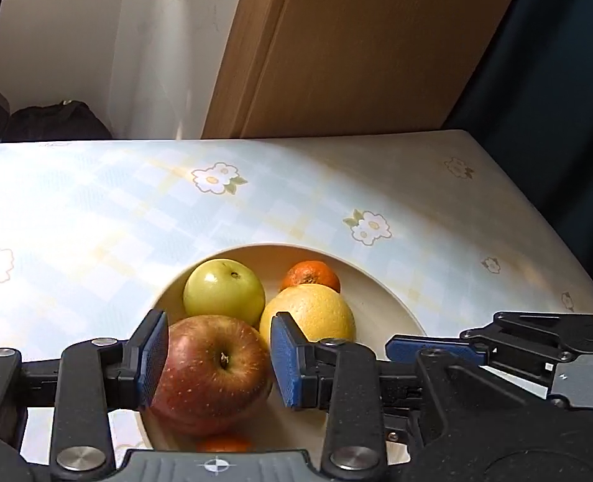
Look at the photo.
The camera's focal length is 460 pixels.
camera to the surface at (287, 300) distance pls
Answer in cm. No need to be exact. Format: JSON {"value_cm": 25}
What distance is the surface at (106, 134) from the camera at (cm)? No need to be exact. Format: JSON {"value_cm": 95}
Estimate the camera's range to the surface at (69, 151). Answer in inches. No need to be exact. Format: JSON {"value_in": 13}
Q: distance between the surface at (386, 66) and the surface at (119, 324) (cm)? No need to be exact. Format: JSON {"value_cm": 37}
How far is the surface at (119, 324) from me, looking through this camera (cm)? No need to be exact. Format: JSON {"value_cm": 26}
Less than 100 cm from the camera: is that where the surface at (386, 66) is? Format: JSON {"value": true}
